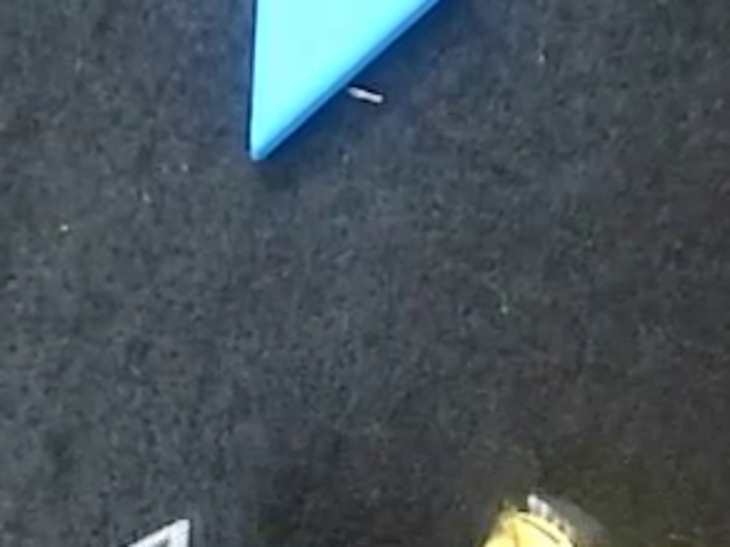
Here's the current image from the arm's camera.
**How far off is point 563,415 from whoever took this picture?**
13.9 centimetres

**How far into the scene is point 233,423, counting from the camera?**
13.7 centimetres

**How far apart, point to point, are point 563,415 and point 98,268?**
5.9 centimetres

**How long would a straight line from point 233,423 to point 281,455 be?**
0.7 centimetres

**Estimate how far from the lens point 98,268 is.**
13.7 centimetres

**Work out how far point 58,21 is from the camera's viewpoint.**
13.9 centimetres

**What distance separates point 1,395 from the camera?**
13.5 centimetres

